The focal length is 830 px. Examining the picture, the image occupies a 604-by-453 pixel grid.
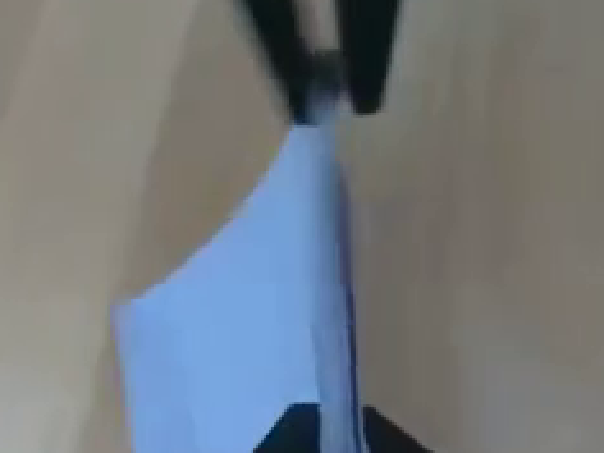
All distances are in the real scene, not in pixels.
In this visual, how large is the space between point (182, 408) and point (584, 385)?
0.234ft

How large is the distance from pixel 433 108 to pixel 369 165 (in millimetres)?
17

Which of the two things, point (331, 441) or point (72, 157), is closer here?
point (331, 441)

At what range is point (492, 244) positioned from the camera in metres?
0.150

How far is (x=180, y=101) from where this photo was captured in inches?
7.42

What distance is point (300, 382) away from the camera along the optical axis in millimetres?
144

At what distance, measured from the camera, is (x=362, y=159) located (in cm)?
16.7

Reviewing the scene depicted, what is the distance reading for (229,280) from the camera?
161mm

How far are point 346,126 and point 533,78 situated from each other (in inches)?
1.45

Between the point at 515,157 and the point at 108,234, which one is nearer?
the point at 515,157

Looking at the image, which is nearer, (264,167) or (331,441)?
(331,441)

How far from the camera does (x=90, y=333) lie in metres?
0.169

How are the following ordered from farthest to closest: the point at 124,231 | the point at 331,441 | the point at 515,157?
the point at 124,231
the point at 515,157
the point at 331,441

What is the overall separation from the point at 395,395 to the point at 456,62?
68 mm

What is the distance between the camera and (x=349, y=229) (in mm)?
161

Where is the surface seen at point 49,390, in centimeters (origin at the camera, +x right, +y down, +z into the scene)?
(-5.2, 3.4, 16.6)

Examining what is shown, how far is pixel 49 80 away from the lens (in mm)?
205

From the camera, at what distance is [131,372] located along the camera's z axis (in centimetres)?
16.1

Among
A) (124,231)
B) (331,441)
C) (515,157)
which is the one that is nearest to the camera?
(331,441)

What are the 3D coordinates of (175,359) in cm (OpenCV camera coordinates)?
(-2.5, 2.6, 15.9)

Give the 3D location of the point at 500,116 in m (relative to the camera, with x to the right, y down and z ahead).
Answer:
(0.037, -0.020, 0.161)

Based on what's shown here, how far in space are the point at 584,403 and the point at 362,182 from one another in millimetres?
59
